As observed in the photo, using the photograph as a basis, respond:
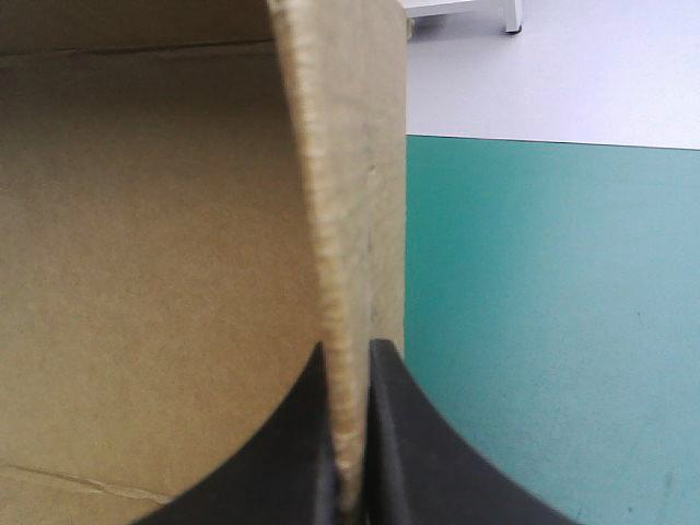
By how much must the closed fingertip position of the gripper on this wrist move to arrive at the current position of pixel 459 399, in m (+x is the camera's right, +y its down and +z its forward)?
(0.102, 0.120, 0.384)

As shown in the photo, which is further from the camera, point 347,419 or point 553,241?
point 553,241

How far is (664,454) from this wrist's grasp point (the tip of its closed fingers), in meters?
0.417

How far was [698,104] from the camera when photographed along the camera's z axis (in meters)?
0.655

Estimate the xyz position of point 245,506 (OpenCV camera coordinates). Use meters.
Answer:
(-0.012, 0.030, 0.061)

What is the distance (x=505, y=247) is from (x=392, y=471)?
1.806 feet

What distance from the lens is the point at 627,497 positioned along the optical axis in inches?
16.49

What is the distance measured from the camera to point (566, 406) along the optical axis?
47.3 cm

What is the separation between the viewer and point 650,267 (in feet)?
1.748

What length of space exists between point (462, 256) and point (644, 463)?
26.0 cm

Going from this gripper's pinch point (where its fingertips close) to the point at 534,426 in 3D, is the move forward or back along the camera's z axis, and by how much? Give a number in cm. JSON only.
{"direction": "forward", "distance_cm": 34.9}

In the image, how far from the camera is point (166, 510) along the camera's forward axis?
61 millimetres

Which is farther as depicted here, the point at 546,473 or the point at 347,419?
the point at 546,473

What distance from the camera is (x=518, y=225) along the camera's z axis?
2.002 feet

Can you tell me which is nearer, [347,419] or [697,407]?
[347,419]

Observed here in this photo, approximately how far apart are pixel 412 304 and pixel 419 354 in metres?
0.061

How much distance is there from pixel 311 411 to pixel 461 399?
0.450 meters

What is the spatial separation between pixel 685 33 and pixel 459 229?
0.430 metres

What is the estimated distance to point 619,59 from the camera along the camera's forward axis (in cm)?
73.8

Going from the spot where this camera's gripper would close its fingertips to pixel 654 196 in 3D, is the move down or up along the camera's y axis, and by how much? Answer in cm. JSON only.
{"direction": "up", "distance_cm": 7.6}

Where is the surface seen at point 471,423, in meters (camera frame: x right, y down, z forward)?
(0.111, 0.168, 0.490)

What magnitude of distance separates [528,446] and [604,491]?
6.3 centimetres

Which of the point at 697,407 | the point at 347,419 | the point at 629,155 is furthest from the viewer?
the point at 629,155

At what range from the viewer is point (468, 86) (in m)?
0.799

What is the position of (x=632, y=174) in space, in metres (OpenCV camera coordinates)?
(0.318, -0.070, 0.611)

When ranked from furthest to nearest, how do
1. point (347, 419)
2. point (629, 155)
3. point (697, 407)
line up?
point (629, 155), point (697, 407), point (347, 419)

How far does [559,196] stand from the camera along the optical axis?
619 mm
